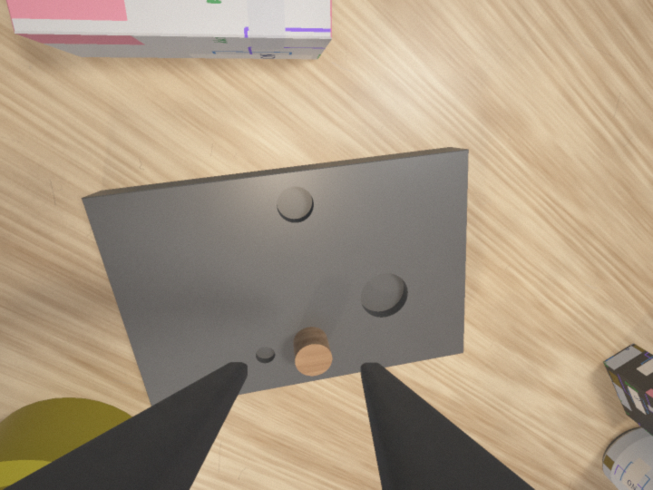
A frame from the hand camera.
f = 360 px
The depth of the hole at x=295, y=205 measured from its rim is 9 mm.
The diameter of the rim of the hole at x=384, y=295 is 31 mm.
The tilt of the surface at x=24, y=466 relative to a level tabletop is 0 deg.
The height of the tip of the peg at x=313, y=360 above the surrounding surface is 19 mm.
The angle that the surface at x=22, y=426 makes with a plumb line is 0 deg.
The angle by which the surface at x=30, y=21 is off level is 0 deg.
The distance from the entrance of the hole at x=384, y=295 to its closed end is 8 mm.
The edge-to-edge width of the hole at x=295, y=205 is 20 mm.
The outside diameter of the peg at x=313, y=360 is 22 mm.
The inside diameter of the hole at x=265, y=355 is 12 mm.
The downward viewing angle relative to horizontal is 70 deg.
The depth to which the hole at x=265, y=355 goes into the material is 5 mm.
